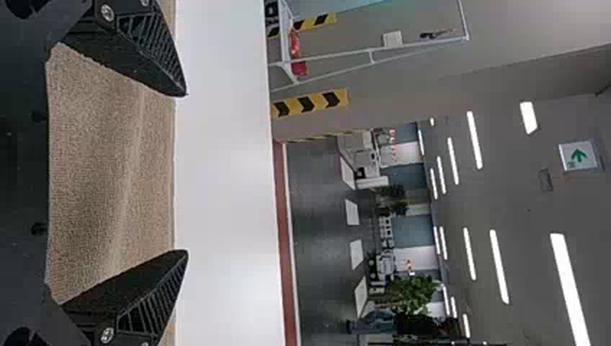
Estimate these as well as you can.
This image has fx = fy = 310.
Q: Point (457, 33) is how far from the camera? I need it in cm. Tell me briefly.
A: The depth of point (457, 33) is 204.6 cm.
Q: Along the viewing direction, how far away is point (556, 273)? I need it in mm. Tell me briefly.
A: The distance from the camera to point (556, 273) is 3526 mm.
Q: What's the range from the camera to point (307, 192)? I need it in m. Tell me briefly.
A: In this image, the depth of point (307, 192) is roughly 4.006 m.
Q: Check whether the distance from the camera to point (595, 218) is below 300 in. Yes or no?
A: yes
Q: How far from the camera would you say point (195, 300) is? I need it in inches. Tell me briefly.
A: Point (195, 300) appears at a camera distance of 13.6 in.
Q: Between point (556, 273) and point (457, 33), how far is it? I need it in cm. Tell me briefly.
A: Going straight from point (457, 33) to point (556, 273) covers 313.4 cm.
